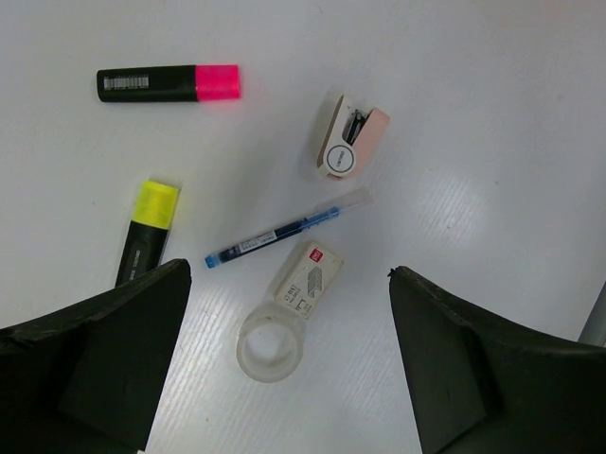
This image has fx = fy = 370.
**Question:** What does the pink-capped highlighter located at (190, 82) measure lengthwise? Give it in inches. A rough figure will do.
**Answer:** It's 4 inches long.

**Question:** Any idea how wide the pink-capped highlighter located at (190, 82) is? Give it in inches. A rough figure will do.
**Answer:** Roughly 1 inch.

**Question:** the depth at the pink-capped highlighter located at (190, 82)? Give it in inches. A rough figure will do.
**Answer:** About 11 inches.

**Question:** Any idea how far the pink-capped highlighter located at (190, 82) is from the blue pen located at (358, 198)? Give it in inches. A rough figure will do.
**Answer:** I'd say 6 inches.

